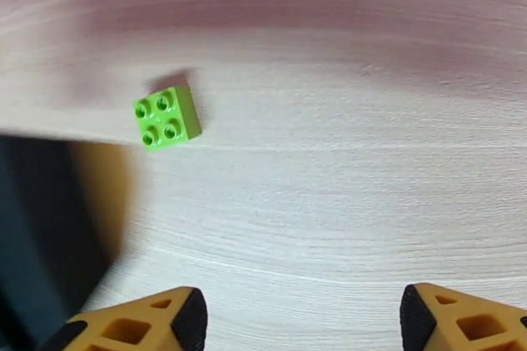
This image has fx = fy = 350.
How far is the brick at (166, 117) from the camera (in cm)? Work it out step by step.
True span ≈ 3.2 cm
Edges: (159, 90), (174, 144)
Span in the image = √((174 - 159)² + (144 - 90)²) = 56 px
Distance from the camera = focal length × true span / span in the image = 350 × 3.2 / 56 = 20.0 cm
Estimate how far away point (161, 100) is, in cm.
18.9
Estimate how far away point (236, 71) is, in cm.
19.8
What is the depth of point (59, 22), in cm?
21.4
